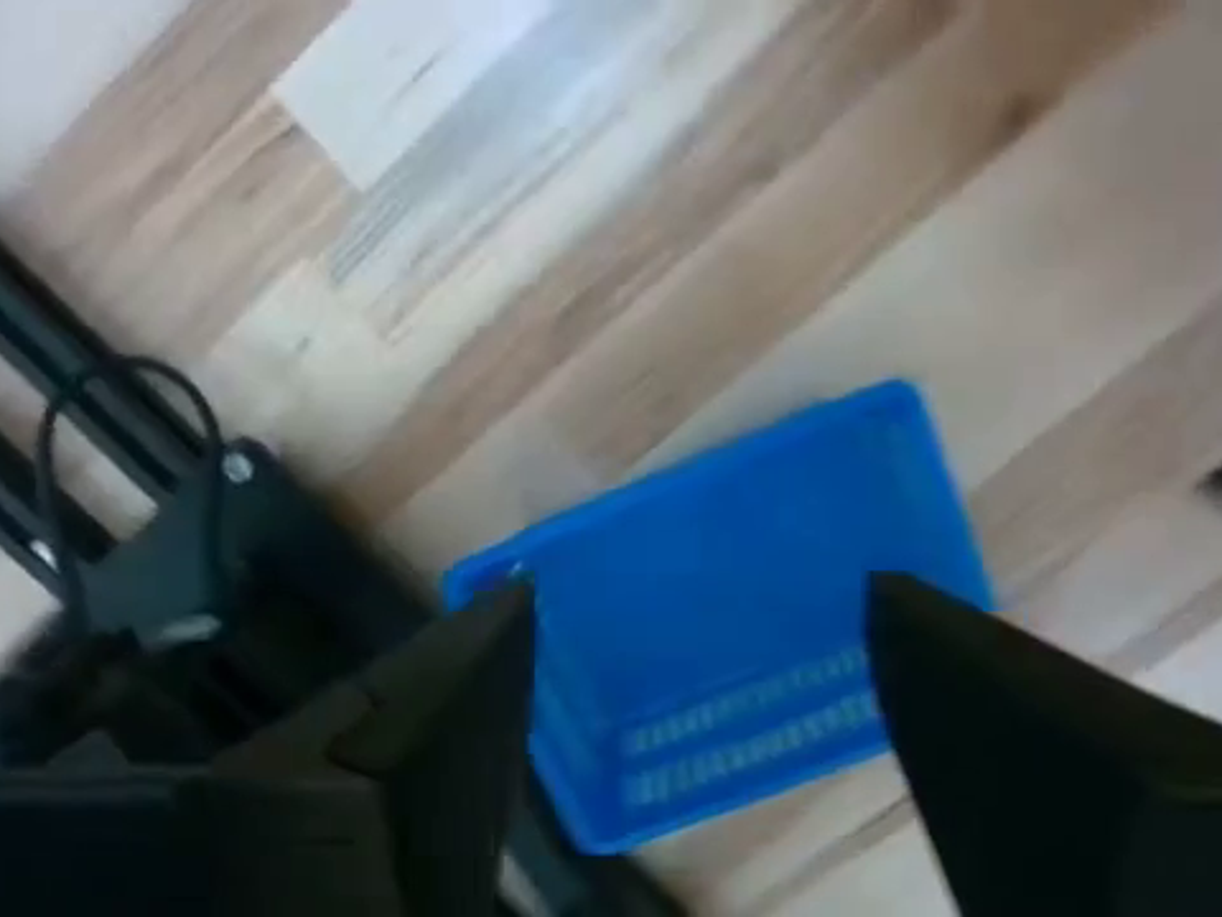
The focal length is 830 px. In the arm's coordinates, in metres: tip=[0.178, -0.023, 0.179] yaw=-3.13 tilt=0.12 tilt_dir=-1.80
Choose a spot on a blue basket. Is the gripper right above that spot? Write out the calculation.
Blue basket: at (698, 571)
Spot straight below the gripper: (638, 395)
Error right in the picture ≈ 0.023 m
Error up in the picture ≈ -0.066 m
Picture right, in the arm's axes = (cos(yaw), sin(yaw)) = (cos(-3.13), sin(-3.13)) = (-1.000, -0.012)
Picture up, in the arm's axes = (-sin(yaw), cos(yaw)) = (0.012, -1.000)
Move = error right * picture right + error up * picture up = 0.023 * (-1.000, -0.012) + (-0.066) * (0.012, -1.000) = (-0.024, 0.066) m
New position = tip + move = (0.178, -0.023) + (-0.024, 0.066) = (0.154, 0.043) m
Distance to move = sqrt((-0.024)^2 + 0.066^2) = 0.070 m
Lined up (within 0.02 m)? 0.070 >= 0.02, so no
